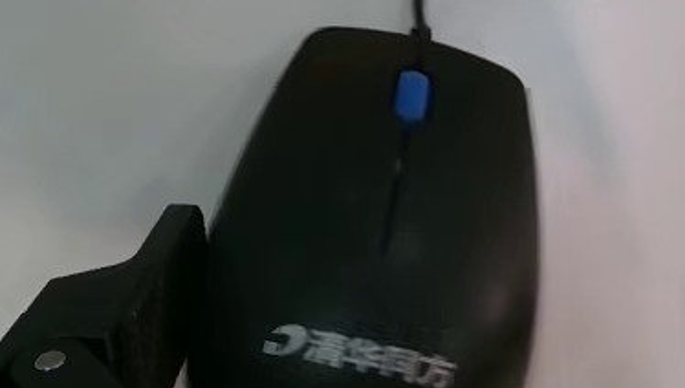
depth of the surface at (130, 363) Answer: 4.4 inches
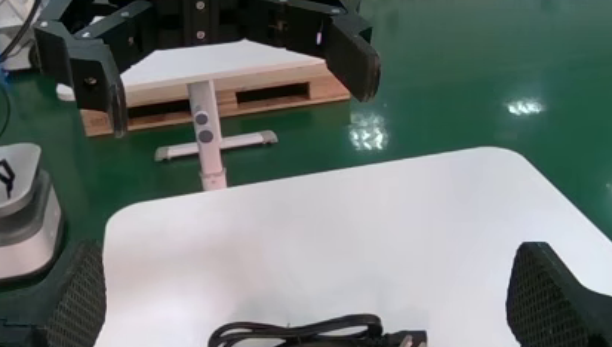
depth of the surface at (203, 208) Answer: 33.6 inches
